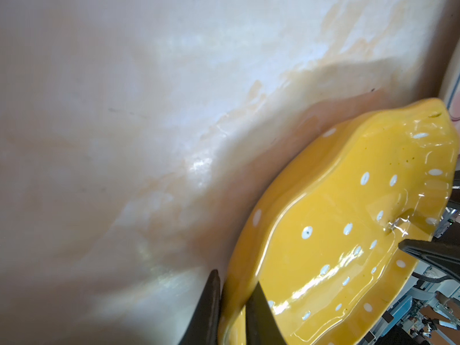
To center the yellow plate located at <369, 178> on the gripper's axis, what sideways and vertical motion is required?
The alignment correction needed for the yellow plate located at <369, 178> in the tool frame is 9.0 cm right and 2.6 cm up.
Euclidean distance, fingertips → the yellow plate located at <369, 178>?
About 10.5 cm from the yellow plate located at <369, 178>.
